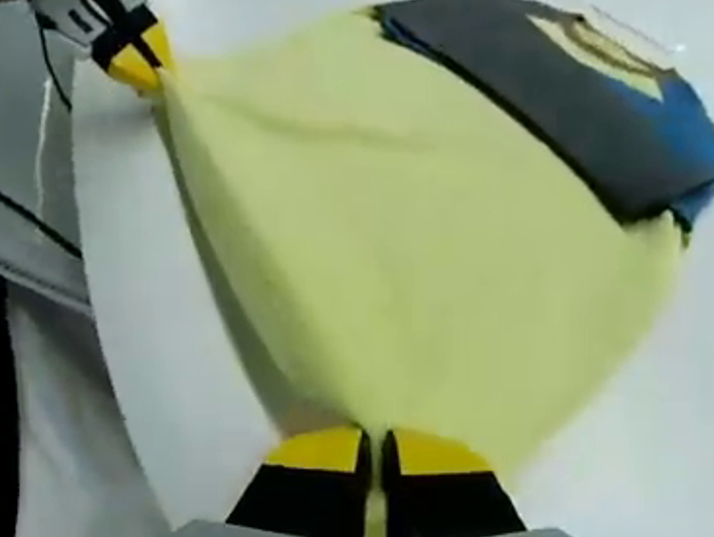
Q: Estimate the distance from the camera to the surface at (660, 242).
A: 0.180 meters.
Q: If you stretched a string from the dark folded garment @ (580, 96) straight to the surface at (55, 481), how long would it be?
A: 0.410 meters.
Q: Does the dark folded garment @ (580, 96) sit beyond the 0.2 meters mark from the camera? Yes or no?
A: Yes.
